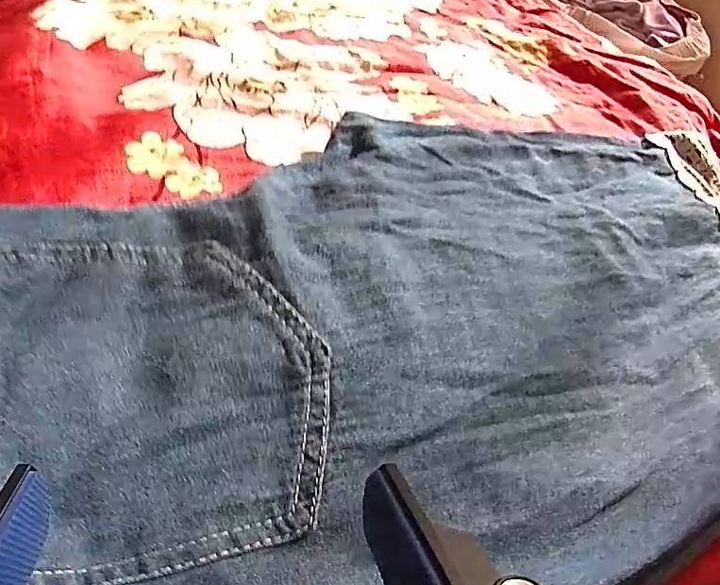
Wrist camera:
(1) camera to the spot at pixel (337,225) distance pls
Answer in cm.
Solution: approximately 21.6 cm
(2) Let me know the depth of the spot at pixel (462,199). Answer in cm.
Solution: approximately 25.9 cm
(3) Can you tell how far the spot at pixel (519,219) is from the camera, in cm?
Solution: approximately 25.7 cm
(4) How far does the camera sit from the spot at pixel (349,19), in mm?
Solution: approximately 431 mm
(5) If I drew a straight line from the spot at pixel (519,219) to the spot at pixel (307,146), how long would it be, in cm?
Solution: approximately 10.7 cm
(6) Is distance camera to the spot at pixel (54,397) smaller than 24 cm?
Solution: yes
